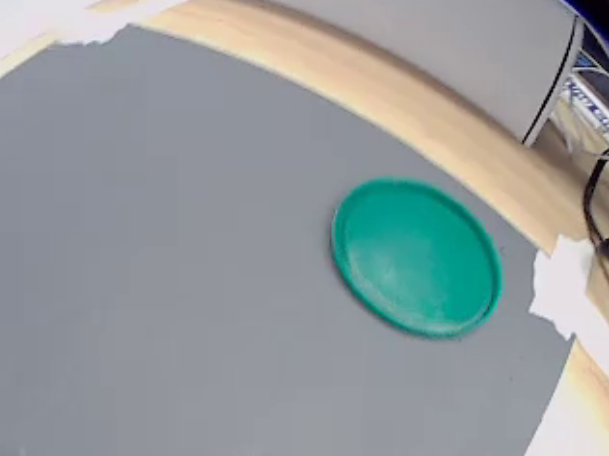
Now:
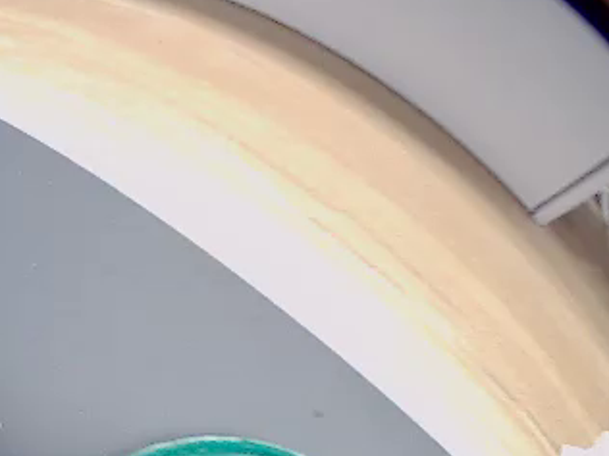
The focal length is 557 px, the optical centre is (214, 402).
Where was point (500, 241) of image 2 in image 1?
[508, 151]
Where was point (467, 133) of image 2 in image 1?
[486, 107]
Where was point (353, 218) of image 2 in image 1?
[442, 132]
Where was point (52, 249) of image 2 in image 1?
[325, 121]
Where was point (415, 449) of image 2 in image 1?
[486, 209]
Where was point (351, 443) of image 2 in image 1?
[459, 200]
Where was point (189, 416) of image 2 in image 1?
[396, 179]
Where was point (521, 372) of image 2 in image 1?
[527, 198]
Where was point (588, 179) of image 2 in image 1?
[541, 117]
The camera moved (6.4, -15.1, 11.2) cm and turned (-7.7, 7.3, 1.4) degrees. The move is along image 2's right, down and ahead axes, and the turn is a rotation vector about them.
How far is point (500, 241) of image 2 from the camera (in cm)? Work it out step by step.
Same point in image 1: (508, 151)
Lens distortion: too large to triangulate
Depth ≈ 13.8 cm
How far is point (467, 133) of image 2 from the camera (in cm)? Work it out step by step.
Same point in image 1: (486, 107)
Lens distortion: too large to triangulate
Depth ≈ 13.4 cm
